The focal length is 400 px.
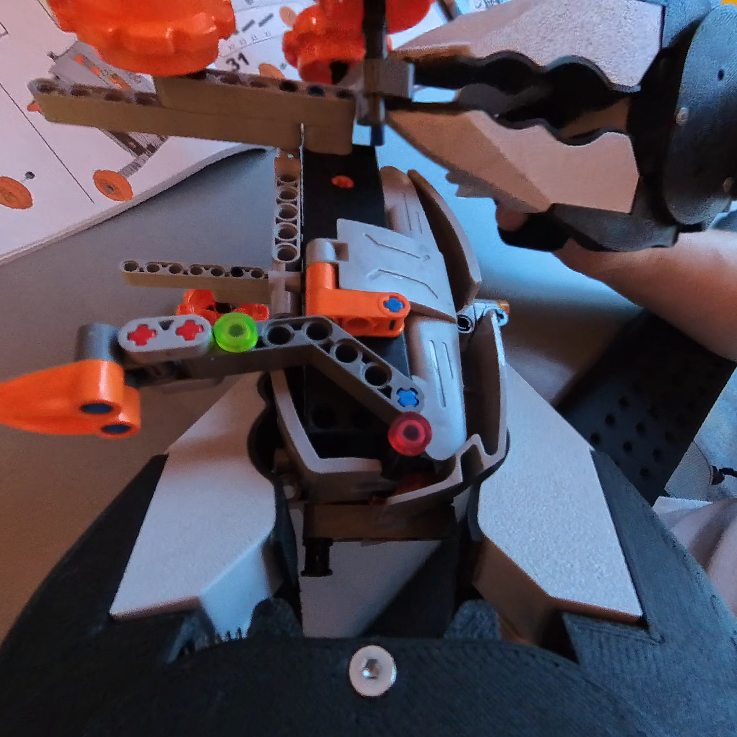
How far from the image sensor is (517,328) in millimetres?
280

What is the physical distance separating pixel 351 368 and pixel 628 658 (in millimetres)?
63

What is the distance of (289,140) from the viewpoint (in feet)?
0.419

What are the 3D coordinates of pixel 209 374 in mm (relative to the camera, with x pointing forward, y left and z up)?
(84, 33, -2)

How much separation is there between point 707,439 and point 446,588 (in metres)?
1.854

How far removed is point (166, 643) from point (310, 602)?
157 mm

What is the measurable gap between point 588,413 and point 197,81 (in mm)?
269

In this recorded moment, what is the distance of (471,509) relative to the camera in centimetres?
7.4

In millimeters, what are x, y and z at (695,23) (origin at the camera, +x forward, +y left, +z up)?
(146, -117, 122)

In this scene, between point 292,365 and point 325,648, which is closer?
point 325,648

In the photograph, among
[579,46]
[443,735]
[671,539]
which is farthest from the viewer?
[579,46]

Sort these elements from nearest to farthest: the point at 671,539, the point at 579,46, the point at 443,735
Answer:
the point at 443,735, the point at 671,539, the point at 579,46

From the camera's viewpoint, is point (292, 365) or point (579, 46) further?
point (579, 46)

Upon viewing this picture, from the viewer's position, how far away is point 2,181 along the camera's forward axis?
0.183 metres

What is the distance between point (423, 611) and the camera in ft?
0.638

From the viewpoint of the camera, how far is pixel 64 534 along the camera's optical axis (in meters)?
0.163

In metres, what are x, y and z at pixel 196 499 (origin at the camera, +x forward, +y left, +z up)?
(0.079, 0.034, -0.026)

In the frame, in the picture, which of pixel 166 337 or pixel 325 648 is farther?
pixel 166 337

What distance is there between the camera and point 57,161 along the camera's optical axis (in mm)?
191

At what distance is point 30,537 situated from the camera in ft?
0.522

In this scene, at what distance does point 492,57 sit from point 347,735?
0.160 m

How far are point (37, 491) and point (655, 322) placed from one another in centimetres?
39.9

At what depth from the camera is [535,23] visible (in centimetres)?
12.6
